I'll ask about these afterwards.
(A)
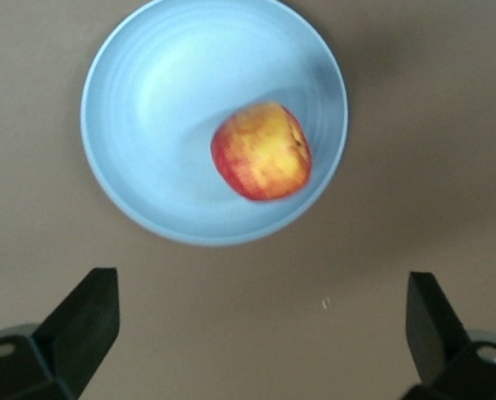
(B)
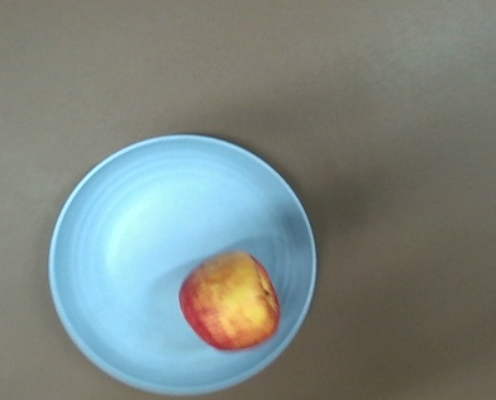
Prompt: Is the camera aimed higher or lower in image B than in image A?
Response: higher

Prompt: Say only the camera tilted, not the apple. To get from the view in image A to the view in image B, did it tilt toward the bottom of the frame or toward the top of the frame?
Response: toward the top of the frame

